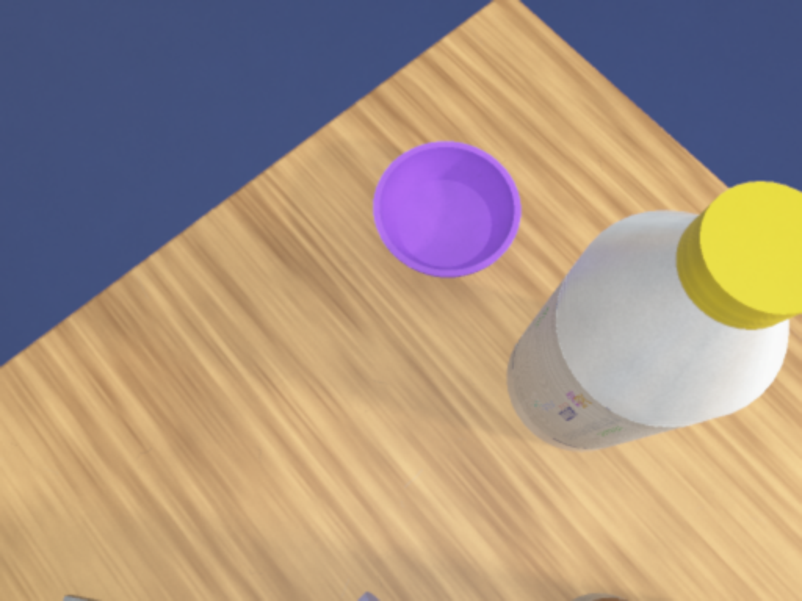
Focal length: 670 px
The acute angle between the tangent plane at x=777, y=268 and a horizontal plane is 0 degrees.
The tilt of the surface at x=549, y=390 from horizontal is 90 degrees.
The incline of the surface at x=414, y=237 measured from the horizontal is 0 degrees.
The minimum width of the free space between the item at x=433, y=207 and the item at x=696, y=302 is 1.2 inches.
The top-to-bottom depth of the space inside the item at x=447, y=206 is 0.7 inches.
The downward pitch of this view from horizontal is 73 degrees.
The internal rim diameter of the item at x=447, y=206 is 2.3 inches.
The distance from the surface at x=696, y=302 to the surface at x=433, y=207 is 6.9 inches.
